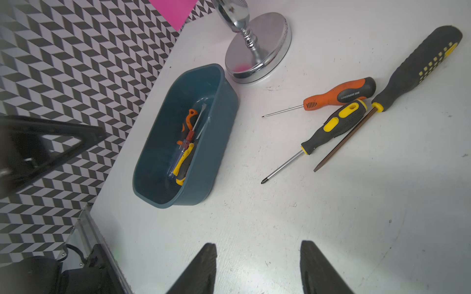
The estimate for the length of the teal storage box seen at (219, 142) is 23.5 centimeters.
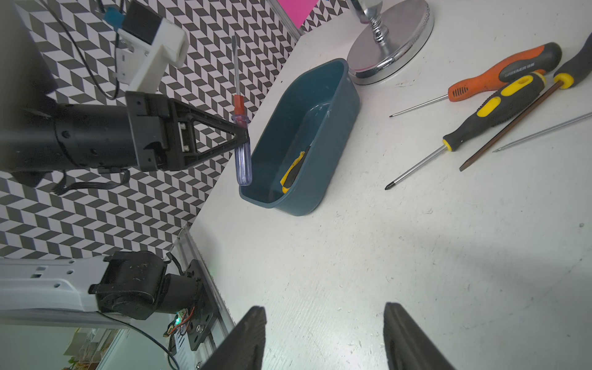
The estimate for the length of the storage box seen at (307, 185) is 22.9 centimeters.
